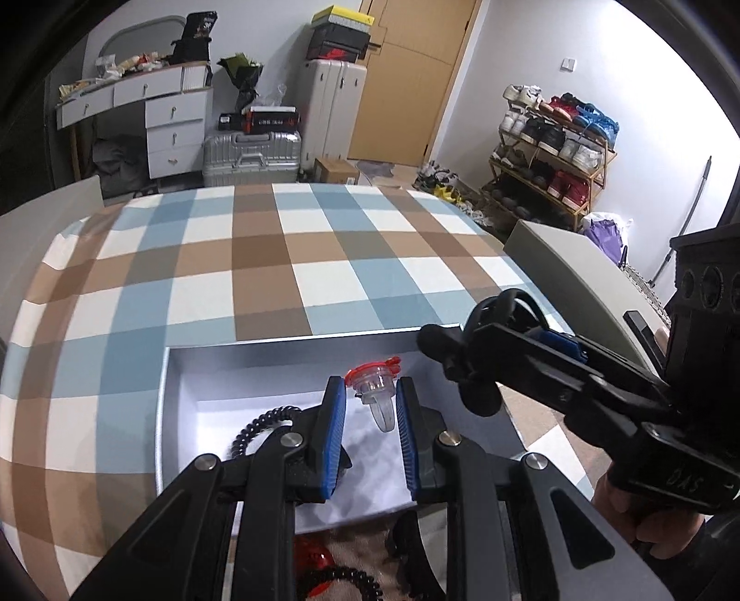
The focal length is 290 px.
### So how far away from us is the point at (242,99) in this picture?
47.4in

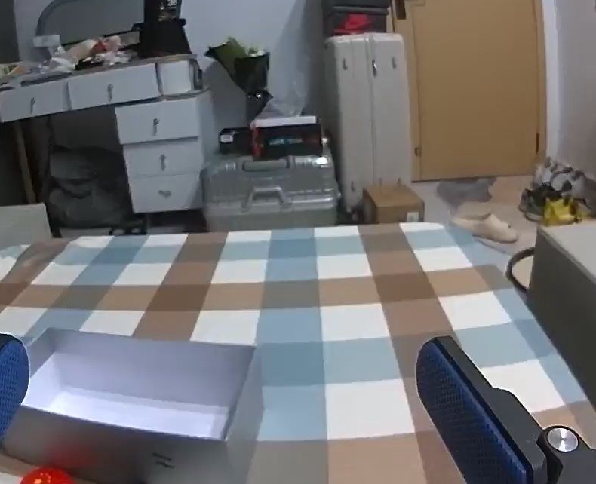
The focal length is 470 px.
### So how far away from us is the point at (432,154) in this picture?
91.0in

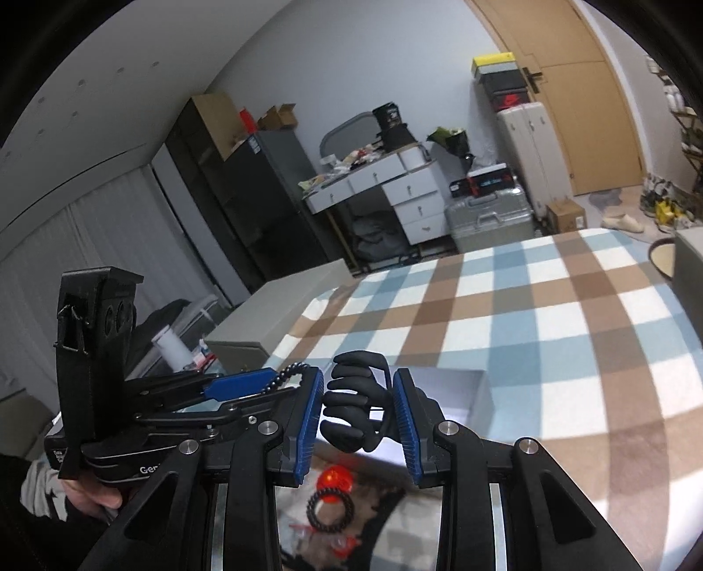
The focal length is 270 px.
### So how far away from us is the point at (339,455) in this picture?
8.7in

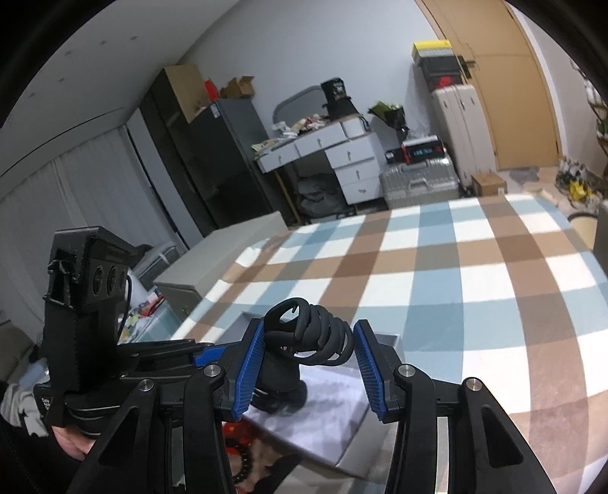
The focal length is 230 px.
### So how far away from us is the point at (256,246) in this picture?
23.8in

